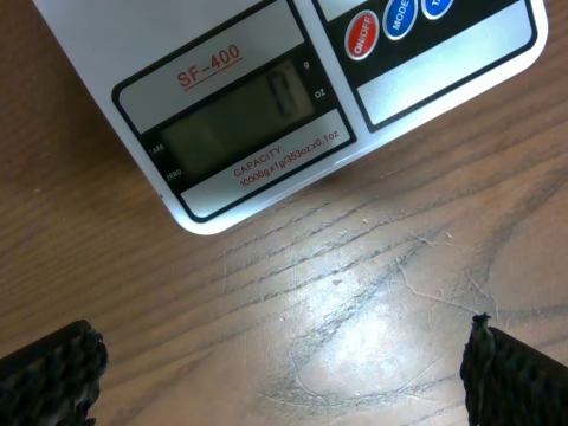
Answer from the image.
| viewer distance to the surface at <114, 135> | 153 mm |
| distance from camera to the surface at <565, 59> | 152 mm |
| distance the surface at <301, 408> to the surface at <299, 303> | 56 mm |
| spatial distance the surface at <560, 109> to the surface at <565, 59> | 19 mm |
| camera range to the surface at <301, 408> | 185 mm |
